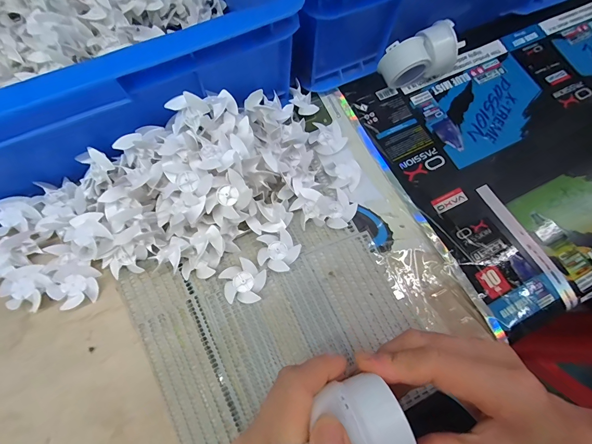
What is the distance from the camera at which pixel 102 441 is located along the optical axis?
24.6 centimetres

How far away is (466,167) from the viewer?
336mm

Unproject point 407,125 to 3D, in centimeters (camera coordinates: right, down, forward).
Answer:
(12.6, -10.9, 35.7)

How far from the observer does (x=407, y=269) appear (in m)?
0.301

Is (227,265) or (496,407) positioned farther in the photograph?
(227,265)

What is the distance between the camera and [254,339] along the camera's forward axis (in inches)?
10.79

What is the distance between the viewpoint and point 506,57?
0.390 metres

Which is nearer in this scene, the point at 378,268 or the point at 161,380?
the point at 161,380

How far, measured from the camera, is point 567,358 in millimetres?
750

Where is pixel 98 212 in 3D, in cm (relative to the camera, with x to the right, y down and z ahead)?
(-17.2, -0.8, 27.5)

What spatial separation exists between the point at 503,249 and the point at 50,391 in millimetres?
419

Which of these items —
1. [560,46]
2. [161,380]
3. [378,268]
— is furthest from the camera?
[560,46]

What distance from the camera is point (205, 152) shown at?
25.9cm

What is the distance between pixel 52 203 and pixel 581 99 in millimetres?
587

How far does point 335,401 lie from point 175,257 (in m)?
0.179

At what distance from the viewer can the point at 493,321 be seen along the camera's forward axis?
0.921ft

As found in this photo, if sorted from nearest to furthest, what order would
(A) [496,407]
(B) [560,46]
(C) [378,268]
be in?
(A) [496,407] → (C) [378,268] → (B) [560,46]

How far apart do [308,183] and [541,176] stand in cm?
25.2

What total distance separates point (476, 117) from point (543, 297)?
0.203 meters

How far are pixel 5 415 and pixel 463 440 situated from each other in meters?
0.332

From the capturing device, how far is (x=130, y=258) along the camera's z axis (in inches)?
11.29

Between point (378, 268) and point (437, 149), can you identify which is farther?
point (437, 149)

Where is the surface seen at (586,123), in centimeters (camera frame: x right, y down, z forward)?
(33.2, -11.2, 36.0)
